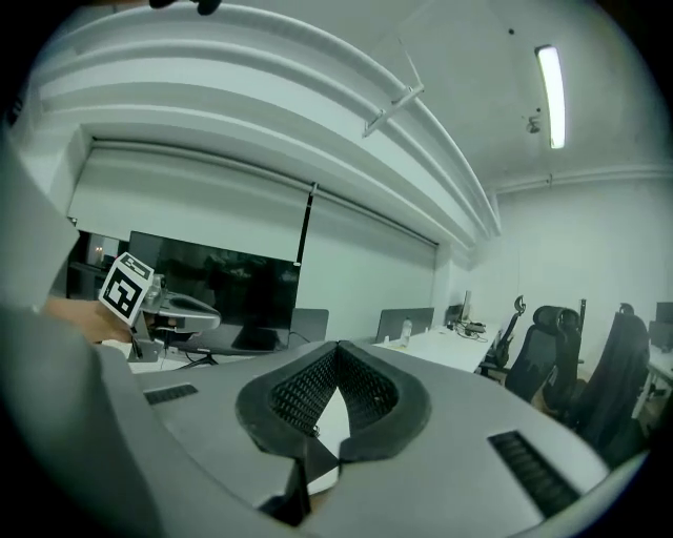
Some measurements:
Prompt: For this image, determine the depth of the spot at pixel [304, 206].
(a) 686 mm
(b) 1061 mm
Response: (b)

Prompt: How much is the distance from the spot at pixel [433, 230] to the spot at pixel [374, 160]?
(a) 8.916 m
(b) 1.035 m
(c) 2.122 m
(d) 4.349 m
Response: (b)

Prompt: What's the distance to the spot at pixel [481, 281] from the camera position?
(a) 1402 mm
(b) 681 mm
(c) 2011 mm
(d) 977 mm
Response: (c)

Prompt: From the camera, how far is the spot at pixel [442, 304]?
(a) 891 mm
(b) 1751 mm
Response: (b)

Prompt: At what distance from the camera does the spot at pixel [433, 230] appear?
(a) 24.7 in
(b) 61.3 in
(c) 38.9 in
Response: (b)

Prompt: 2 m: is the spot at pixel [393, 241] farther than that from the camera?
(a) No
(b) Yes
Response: (a)

